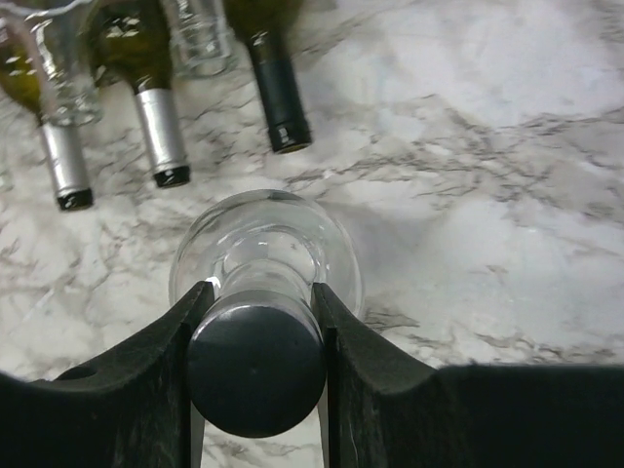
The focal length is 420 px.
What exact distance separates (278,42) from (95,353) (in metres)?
0.33

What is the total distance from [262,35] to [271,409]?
240 millimetres

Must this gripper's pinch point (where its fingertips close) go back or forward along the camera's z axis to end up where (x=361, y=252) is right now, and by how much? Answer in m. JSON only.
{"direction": "forward", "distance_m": 0.175}

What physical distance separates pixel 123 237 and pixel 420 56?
28.7 centimetres

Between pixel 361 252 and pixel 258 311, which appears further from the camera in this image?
pixel 361 252

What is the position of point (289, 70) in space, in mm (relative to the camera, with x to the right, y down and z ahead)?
(-15, -106, 274)

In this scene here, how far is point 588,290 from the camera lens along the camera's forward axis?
290 mm

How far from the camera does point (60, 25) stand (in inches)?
8.48

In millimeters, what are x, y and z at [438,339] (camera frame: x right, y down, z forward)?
(92, 78, 316)

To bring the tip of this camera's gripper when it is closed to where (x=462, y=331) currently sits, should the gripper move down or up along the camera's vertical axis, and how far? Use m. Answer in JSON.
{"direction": "down", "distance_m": 0.051}

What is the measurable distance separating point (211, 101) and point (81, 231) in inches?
6.97

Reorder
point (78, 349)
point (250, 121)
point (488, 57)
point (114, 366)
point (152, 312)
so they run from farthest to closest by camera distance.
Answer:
point (78, 349), point (152, 312), point (250, 121), point (488, 57), point (114, 366)

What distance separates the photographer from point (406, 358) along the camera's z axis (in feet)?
0.27

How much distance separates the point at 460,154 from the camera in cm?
30.0

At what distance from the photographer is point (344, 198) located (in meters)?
0.32

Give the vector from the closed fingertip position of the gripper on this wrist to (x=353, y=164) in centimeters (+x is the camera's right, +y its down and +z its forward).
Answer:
(4.6, -7.2, 16.9)

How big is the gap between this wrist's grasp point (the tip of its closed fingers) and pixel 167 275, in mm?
245

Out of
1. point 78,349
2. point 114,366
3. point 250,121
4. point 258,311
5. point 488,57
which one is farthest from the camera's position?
point 78,349

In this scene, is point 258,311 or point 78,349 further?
point 78,349

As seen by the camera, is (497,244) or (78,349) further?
(78,349)

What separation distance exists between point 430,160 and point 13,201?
394 millimetres

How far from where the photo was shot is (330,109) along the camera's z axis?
0.32m

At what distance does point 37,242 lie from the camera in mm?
398

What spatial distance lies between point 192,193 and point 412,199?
7.01 inches

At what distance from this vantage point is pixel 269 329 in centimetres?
9.7

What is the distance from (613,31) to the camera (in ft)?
0.89

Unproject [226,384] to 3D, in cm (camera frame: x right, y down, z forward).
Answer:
(-2.0, 3.5, 9.7)
